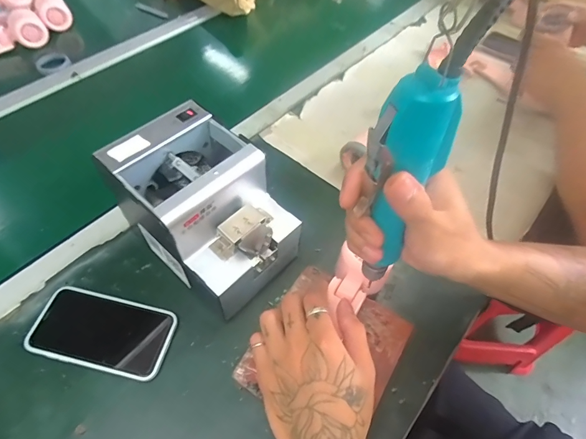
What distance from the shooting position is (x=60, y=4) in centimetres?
73.1

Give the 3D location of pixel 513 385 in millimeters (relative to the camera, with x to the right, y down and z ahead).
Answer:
(667, 504, 1087)

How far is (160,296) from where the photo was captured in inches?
16.47

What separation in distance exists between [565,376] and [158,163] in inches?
50.76

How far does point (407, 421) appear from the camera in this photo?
0.37 meters

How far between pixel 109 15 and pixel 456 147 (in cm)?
99.8

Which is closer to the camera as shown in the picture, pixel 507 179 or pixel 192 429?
pixel 192 429

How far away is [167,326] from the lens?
0.40 m

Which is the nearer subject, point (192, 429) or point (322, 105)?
point (192, 429)

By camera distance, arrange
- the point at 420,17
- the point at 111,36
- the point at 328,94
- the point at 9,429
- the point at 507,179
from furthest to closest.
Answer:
the point at 111,36
the point at 420,17
the point at 328,94
the point at 507,179
the point at 9,429

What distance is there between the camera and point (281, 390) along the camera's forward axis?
0.998 ft

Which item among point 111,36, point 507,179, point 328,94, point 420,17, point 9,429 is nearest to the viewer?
point 9,429

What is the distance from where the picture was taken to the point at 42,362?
14.70 inches

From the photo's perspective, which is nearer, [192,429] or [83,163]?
[192,429]

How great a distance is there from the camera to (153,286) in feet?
1.40

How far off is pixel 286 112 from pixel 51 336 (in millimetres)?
456

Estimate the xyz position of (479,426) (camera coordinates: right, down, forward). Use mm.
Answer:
(260, 289, 499)

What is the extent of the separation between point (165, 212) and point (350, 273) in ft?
0.65

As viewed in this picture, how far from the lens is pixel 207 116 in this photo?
1.281 ft

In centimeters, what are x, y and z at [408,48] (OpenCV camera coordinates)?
(25.1, -37.3, 78.2)

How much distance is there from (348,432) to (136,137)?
334mm

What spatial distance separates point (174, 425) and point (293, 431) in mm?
132

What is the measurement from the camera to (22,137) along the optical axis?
802mm
